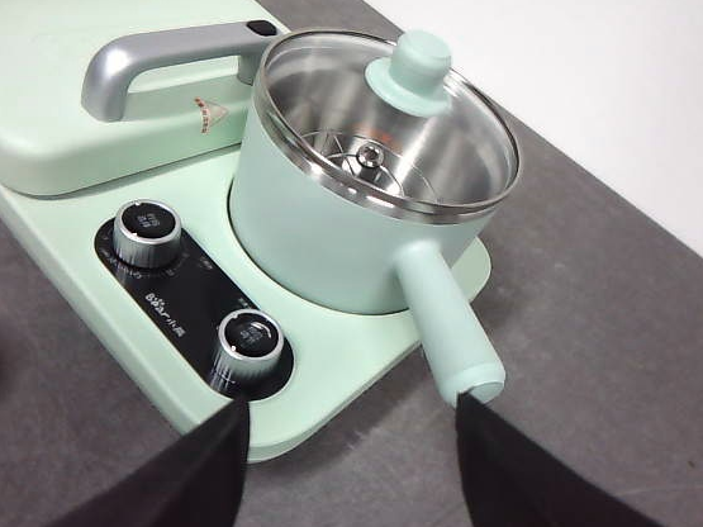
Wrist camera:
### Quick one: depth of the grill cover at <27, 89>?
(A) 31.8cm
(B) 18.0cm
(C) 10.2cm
(A) 31.8cm

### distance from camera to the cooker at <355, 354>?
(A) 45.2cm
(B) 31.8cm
(B) 31.8cm

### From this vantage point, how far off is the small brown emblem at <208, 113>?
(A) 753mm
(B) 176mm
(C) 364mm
(C) 364mm

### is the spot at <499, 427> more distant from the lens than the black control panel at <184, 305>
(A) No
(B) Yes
(A) No

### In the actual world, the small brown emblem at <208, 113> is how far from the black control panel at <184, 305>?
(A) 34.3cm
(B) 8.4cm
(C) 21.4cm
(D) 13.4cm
(D) 13.4cm

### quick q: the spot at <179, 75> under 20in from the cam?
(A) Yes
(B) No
(A) Yes

